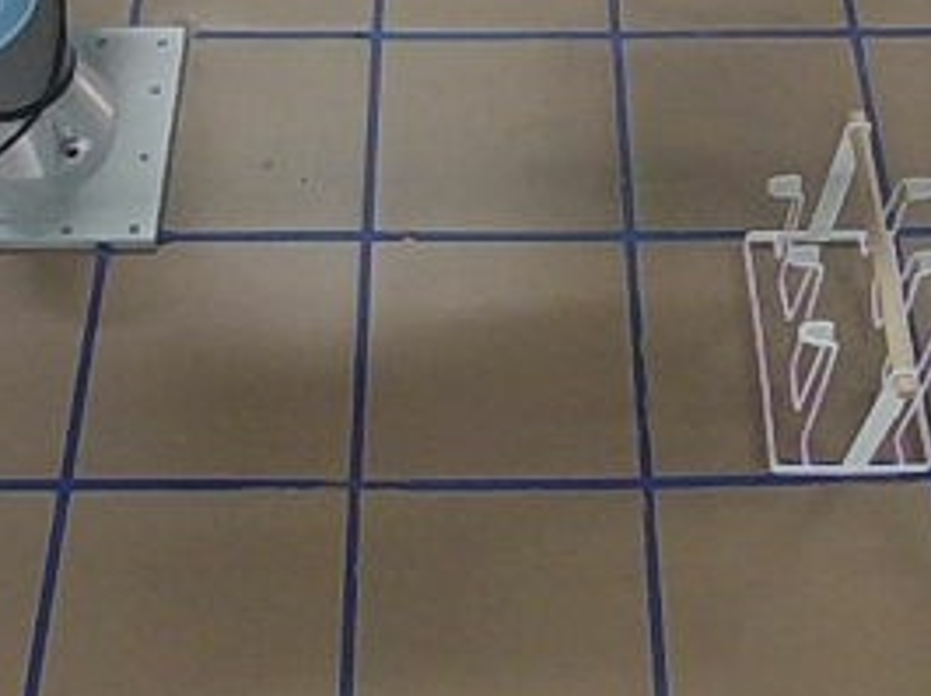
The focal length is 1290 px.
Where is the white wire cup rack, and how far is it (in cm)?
(848, 361), 111.4 cm
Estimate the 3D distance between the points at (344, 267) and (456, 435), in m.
0.191
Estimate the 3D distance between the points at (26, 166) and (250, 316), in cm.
25.0
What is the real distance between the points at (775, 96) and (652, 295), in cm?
26.1
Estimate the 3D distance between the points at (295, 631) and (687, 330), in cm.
41.8
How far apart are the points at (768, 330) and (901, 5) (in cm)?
41.6
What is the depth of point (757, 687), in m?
0.978
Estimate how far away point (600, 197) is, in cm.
120.1
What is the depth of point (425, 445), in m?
1.080
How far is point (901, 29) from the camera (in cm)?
130.0
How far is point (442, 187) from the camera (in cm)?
120.9
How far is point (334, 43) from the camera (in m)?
1.297
